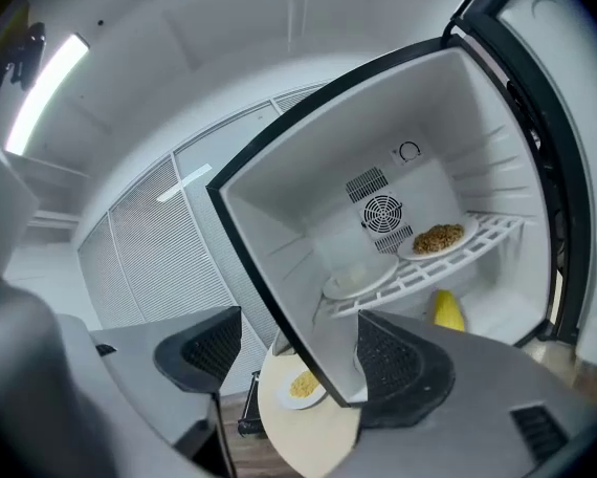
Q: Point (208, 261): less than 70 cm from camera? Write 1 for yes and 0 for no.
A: 0
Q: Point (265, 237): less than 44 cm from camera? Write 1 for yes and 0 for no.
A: 1
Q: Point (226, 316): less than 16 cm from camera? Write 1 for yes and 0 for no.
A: 1
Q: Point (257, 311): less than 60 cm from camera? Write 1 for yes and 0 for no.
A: 0
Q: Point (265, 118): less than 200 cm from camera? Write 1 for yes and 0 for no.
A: 1
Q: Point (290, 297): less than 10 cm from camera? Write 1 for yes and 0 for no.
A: 0
